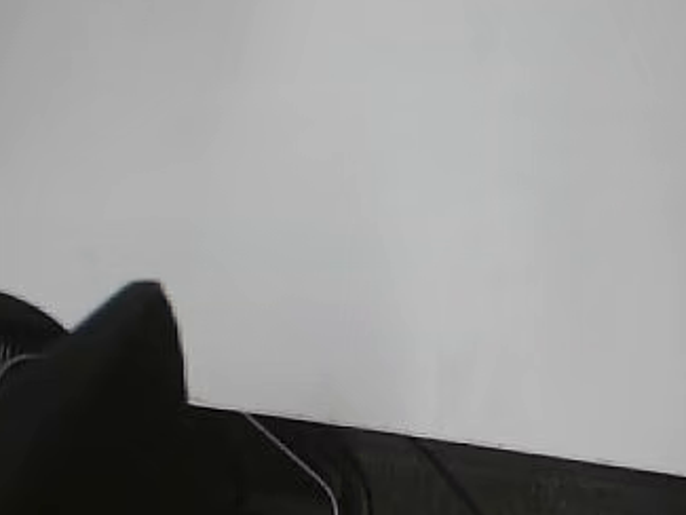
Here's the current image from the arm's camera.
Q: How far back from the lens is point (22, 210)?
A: 292mm
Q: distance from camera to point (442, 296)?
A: 278mm
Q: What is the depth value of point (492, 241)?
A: 277mm
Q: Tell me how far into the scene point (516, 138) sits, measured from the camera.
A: 278mm
